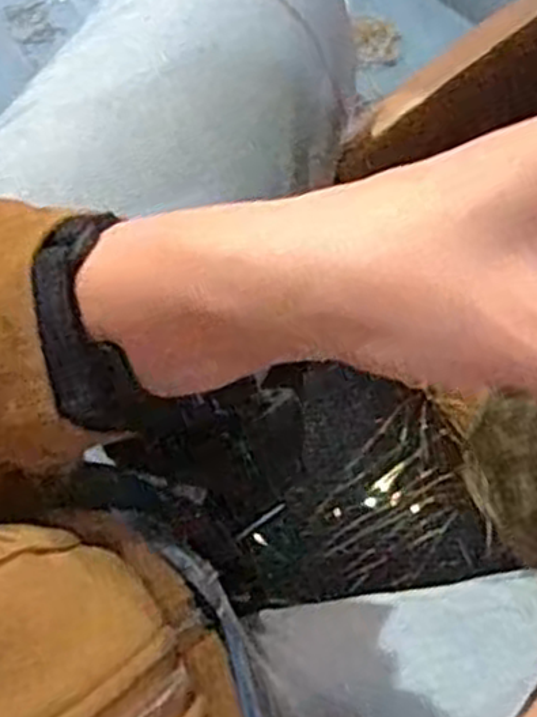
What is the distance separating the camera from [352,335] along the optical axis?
0.236 meters

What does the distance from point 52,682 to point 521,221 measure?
0.510 ft

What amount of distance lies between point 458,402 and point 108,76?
11.14 inches

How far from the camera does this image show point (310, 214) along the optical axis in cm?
24.6

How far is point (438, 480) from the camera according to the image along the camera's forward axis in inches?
22.59

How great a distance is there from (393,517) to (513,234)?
367mm

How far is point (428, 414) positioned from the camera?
0.580 metres

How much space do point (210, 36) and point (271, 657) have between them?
33.8 centimetres

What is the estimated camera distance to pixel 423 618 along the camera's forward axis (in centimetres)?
51.0

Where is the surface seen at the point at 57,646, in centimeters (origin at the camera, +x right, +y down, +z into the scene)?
(-5.0, 6.8, 24.3)

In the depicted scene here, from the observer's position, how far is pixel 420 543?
56.5 centimetres

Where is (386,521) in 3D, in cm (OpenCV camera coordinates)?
(7.0, 9.4, 56.9)

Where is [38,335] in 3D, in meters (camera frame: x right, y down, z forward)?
(-0.066, -0.008, 0.279)

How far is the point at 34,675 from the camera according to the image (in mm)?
236

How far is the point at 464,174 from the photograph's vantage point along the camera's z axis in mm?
232

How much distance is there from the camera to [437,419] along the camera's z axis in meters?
0.580

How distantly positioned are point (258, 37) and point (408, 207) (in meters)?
0.341
